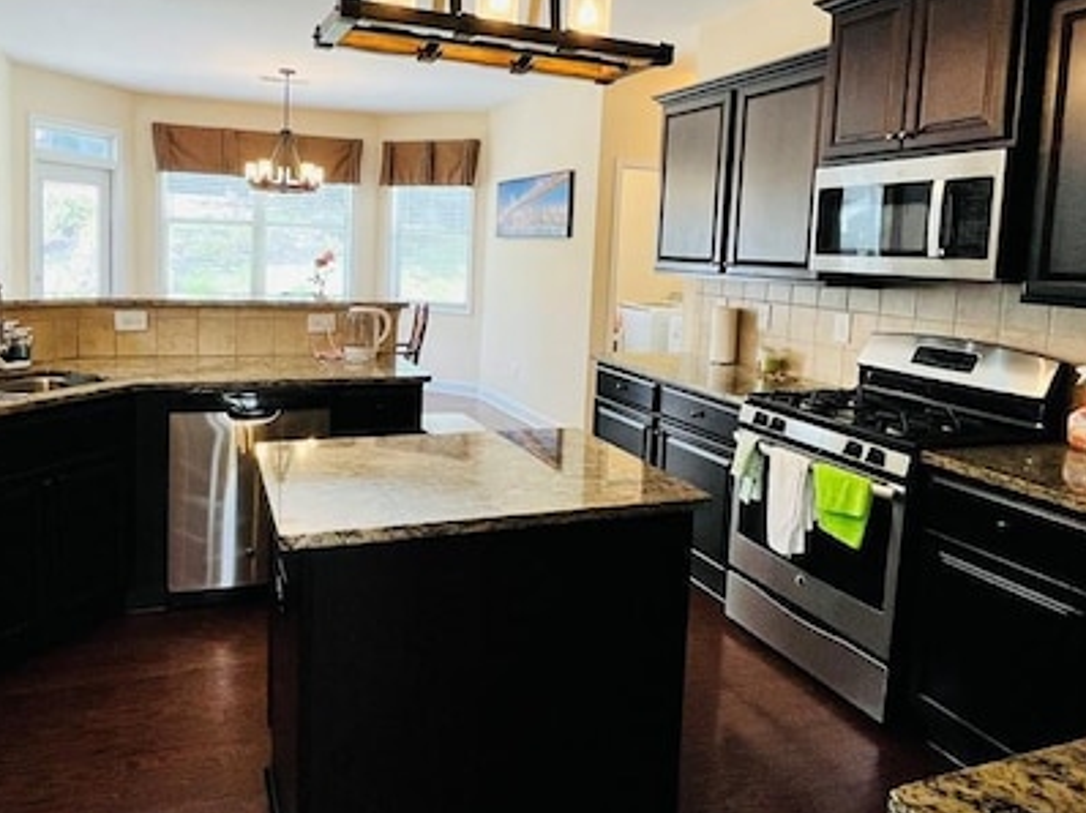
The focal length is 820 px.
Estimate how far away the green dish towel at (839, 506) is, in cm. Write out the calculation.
Edge pixels: (842, 467), (842, 545)
Actual size: about 25.1 cm
Apparent size = 545 - 467 = 78 px
Distance = focal length * actual size / apparent size = 820 * 25.1 / 78 = 263.9 cm
